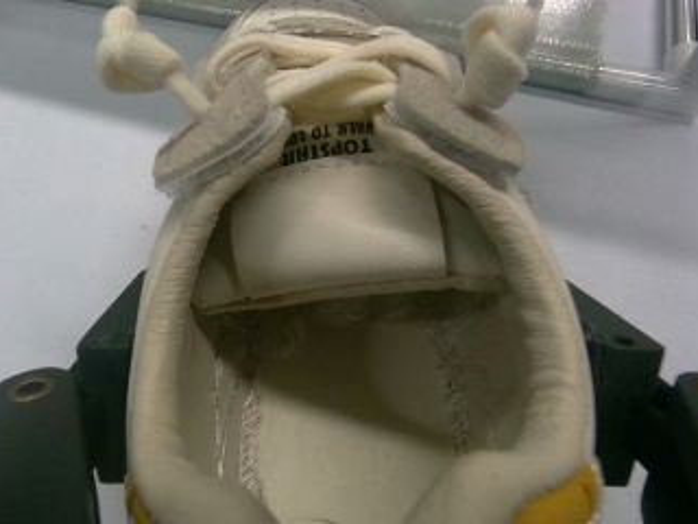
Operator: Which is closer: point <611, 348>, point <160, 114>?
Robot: Going with point <611, 348>.
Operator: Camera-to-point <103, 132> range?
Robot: Maybe 16.4 centimeters.
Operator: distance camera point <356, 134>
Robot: I'd say 7.6 centimeters.
